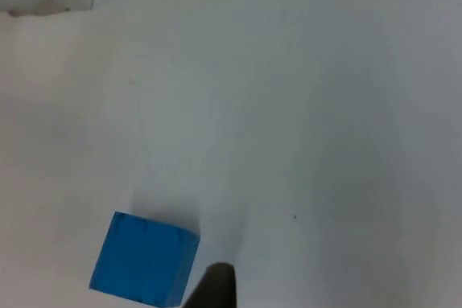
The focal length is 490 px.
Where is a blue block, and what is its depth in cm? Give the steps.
Position in the image: (147, 256)
Edges: (102, 248), (189, 274)
Apparent size = √((189 − 102)² + (274 − 248)²) = 91 px
Actual size ≈ 6.0 cm
Distance from the camera = focal length × actual size ÷ apparent size = 490 × 6.0 ÷ 91 = 32.3 cm
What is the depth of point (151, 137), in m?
0.373
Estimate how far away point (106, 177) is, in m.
0.368
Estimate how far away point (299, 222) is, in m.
0.345
